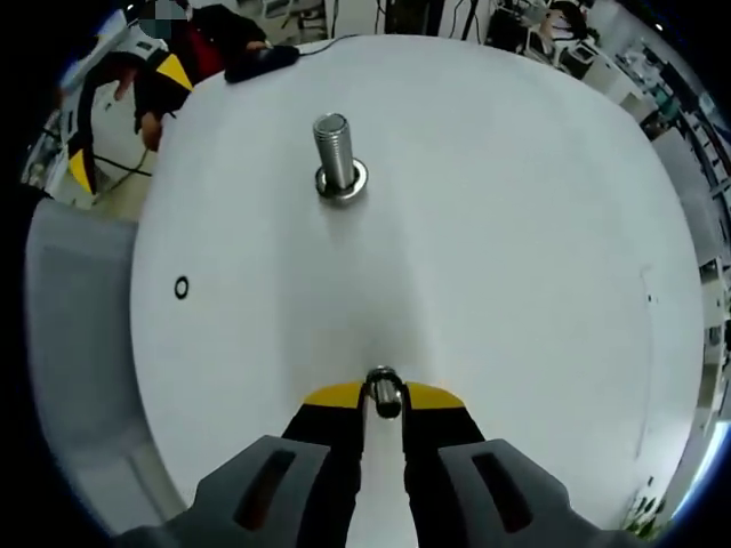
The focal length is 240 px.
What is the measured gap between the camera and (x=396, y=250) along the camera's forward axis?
157 millimetres

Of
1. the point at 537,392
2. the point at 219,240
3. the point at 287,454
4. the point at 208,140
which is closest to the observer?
the point at 287,454

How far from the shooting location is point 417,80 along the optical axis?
0.20 metres

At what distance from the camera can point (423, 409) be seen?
8.2 centimetres

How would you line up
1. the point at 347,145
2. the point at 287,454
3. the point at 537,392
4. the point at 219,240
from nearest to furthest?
the point at 287,454, the point at 347,145, the point at 537,392, the point at 219,240

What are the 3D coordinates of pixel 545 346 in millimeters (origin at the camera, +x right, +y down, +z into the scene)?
(127, 50, 142)

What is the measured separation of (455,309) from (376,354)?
0.06 metres

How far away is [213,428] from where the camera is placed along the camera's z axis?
128 millimetres

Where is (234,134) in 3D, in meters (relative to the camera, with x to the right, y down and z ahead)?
(-0.143, -0.149, 0.185)

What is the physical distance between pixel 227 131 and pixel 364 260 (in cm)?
21.0

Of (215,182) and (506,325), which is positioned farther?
(215,182)

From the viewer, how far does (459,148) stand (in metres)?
0.18

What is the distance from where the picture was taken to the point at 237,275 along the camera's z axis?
153 millimetres

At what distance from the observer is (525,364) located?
0.14 m

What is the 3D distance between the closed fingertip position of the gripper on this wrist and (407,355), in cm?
2.8

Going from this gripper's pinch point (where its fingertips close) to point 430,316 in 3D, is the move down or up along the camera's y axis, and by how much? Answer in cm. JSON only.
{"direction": "up", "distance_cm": 3.9}

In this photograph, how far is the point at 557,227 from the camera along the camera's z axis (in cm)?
16.4

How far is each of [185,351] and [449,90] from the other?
357 millimetres

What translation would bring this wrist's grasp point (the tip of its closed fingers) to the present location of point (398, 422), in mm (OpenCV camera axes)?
(11, 28, 8)

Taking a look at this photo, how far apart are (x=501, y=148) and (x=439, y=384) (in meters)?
0.21

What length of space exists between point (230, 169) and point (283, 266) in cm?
11.6

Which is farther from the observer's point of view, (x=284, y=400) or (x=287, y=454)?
(x=284, y=400)

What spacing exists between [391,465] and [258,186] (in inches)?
8.96

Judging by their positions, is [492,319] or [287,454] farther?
[492,319]

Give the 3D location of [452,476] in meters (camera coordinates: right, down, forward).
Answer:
(0.019, 0.048, 0.043)

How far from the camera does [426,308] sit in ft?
0.49

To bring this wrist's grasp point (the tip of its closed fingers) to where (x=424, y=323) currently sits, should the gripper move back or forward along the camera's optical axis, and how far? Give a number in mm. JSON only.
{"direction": "forward", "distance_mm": 22}
